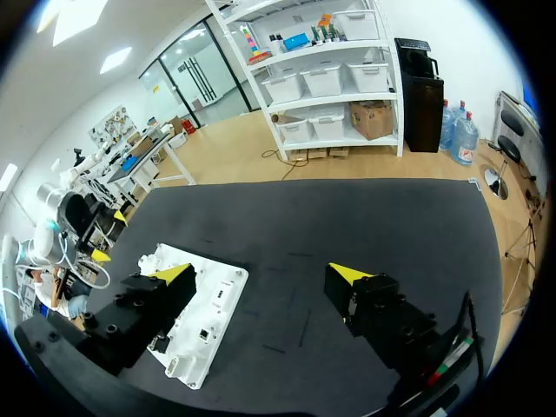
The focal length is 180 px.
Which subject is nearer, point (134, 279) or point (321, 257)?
point (134, 279)

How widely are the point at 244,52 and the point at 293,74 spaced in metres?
0.508

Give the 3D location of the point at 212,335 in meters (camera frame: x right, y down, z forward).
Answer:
(-0.091, 0.214, 0.231)

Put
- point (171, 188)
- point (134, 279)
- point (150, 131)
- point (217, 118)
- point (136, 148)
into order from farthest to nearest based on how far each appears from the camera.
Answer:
point (217, 118), point (150, 131), point (136, 148), point (171, 188), point (134, 279)

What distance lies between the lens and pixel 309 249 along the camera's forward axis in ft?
0.947

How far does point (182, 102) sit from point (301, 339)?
13.590 ft

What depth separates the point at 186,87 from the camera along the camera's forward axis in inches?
111.57

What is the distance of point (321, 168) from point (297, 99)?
587 mm

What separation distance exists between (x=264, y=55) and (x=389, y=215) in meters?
1.386

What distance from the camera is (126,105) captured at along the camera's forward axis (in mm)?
2629

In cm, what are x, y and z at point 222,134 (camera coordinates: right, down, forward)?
(-74.8, -114.4, 281.5)

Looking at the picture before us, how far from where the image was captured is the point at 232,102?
2.998 m

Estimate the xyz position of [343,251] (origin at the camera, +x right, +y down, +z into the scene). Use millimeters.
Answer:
(117, 74, 262)

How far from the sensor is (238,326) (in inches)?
9.40

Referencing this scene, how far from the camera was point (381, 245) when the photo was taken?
9.42 inches

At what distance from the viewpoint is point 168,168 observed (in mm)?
2779

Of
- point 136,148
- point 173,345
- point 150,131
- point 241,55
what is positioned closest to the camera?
point 173,345

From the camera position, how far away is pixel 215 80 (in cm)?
268.1

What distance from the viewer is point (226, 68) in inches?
97.07

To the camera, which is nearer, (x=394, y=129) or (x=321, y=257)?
(x=321, y=257)

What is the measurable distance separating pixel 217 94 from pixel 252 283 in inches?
138.85

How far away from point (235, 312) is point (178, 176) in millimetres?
2309

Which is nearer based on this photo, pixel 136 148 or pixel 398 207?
pixel 398 207
